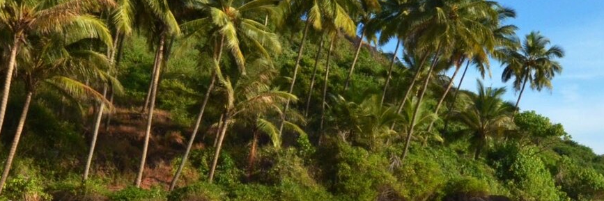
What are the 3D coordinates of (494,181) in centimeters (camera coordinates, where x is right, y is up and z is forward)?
(881, -368, 3361)

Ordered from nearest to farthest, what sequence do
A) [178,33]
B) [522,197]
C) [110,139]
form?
[178,33] < [110,139] < [522,197]

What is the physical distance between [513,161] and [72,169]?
23.5 m

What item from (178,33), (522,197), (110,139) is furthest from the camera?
(522,197)

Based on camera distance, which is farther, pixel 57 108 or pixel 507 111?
pixel 507 111

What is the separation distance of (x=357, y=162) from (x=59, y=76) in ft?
32.0

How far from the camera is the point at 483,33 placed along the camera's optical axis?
2765 cm

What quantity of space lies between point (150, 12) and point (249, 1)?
3.24m

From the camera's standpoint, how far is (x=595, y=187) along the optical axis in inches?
1512

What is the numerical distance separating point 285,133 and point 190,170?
4775 mm

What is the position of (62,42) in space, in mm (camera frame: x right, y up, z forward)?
(-5465, 1339, 16400)

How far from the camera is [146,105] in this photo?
25.7 m

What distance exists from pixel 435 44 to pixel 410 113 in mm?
4760

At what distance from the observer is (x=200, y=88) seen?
23245mm

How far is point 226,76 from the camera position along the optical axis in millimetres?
22217

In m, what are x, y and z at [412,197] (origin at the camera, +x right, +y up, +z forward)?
(3.65, -3.20, 24.22)

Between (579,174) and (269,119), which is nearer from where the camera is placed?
(269,119)

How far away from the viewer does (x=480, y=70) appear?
3765 cm

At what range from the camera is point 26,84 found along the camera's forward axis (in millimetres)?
16976

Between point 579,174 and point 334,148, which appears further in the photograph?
point 579,174

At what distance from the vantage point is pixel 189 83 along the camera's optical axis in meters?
27.9

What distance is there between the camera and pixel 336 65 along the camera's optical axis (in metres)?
40.4

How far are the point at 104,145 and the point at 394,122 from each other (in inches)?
424
